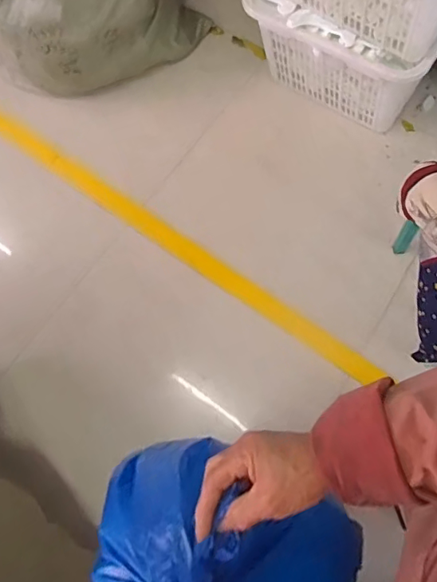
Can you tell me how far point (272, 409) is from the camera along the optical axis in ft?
4.821

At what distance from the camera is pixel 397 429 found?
0.446m

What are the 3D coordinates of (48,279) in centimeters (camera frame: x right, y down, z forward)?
(-48.8, -6.4, 163.5)

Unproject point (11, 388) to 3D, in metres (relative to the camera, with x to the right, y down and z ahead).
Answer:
(-0.495, 0.207, 1.457)

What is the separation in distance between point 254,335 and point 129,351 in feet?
1.153

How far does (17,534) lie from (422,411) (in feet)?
2.846

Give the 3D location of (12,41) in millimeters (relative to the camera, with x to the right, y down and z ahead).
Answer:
(-593, -732, 1432)

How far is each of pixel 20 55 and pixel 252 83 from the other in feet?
2.357

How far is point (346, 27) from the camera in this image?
3.762 feet

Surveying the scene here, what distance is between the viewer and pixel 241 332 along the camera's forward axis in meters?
1.499

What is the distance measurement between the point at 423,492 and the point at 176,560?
0.248m

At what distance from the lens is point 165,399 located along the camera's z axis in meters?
1.539

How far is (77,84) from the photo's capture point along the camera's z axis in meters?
1.525

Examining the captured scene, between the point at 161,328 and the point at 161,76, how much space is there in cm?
83.6

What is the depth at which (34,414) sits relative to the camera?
147.3 centimetres

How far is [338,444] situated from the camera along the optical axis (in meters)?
0.460

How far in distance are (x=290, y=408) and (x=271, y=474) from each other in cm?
99.0

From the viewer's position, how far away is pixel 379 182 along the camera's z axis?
4.809 feet
